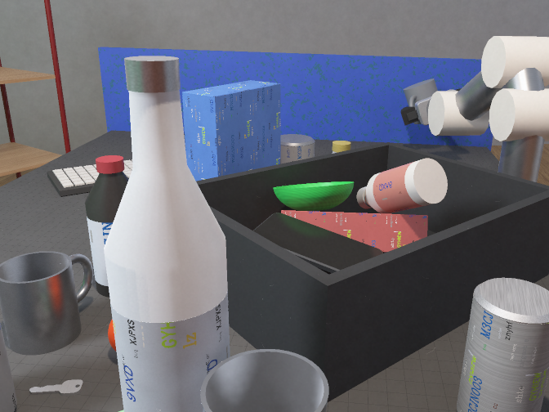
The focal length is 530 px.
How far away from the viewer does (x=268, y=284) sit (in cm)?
50.2

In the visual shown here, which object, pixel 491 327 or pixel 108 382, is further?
pixel 108 382

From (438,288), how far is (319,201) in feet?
0.615

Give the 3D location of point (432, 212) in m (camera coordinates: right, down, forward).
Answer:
(0.245, 0.009, 0.811)

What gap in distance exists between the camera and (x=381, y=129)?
135.3 centimetres

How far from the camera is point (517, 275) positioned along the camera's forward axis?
63.4 centimetres

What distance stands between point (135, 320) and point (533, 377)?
296 millimetres

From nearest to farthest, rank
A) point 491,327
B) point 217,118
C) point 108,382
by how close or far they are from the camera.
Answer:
point 491,327
point 108,382
point 217,118

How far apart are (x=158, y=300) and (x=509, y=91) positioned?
25.12 inches

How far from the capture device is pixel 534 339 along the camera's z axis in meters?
0.382

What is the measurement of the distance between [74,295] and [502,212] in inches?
18.37

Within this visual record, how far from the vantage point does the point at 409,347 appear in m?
0.530

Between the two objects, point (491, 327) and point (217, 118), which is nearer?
point (491, 327)

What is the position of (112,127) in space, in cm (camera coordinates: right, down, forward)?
(-43.4, -21.0, 146.3)

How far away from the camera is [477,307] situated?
1.332 ft

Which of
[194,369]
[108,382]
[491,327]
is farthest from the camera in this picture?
[108,382]

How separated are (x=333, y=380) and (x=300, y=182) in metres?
0.350

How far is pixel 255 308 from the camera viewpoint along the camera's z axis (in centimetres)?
53.2

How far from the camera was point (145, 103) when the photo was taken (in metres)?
0.304

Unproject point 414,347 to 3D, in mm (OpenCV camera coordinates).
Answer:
(143, 144, 536)

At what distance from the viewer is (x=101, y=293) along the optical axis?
25.67 inches

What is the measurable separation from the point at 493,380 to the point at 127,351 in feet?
0.895
